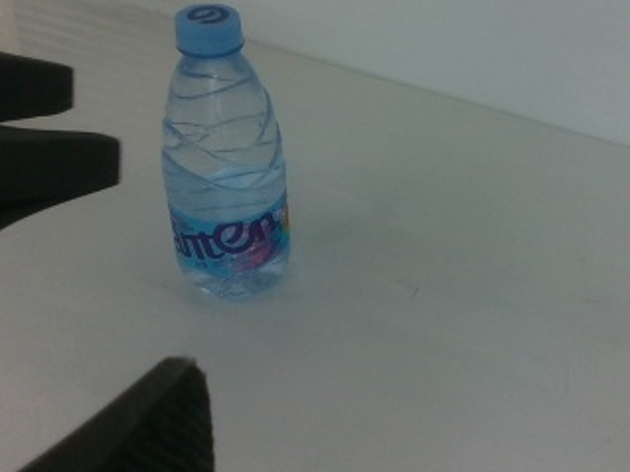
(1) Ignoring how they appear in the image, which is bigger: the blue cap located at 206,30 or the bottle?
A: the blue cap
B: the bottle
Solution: B
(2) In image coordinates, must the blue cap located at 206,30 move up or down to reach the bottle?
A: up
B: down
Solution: B
